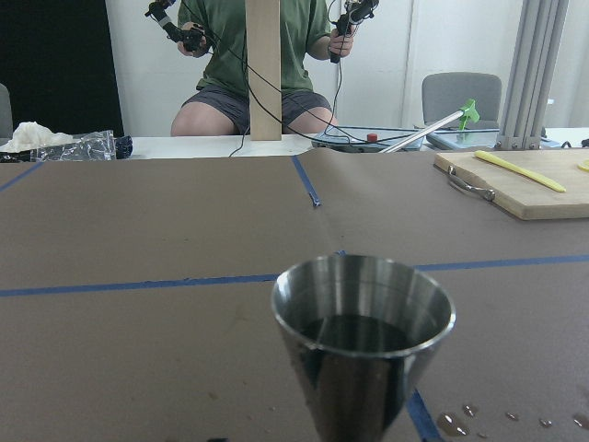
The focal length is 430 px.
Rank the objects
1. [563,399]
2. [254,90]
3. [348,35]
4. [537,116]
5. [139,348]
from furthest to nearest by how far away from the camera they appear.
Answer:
[348,35], [254,90], [537,116], [139,348], [563,399]

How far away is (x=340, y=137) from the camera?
3.997ft

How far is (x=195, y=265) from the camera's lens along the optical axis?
1.219 feet

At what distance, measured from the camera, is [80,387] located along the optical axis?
24.0cm

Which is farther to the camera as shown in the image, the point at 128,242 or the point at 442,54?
the point at 442,54

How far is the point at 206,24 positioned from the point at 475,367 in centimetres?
167.5

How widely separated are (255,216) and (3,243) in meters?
0.246

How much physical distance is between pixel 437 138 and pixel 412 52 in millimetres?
1621

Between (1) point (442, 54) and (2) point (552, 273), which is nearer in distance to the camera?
(2) point (552, 273)

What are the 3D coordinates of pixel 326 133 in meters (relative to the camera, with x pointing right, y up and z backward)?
(0.093, 0.270, -1.279)

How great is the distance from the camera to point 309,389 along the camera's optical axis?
11.3cm

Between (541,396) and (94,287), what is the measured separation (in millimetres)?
315

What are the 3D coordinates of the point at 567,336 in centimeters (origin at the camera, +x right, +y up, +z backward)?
(18.0, -7.5, -28.1)

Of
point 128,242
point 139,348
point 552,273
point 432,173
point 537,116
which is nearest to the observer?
point 139,348

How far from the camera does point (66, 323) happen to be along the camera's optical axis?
0.964 ft

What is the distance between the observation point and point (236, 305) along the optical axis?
0.315 m

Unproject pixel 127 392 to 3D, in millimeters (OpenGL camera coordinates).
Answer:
(-93, -94, -237)

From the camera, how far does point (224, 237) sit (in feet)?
1.397

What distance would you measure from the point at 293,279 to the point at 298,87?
160.9cm

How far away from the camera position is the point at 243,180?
0.601 meters

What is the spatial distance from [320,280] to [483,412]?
153mm

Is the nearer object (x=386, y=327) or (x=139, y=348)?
(x=386, y=327)

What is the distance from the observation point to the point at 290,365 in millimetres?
256
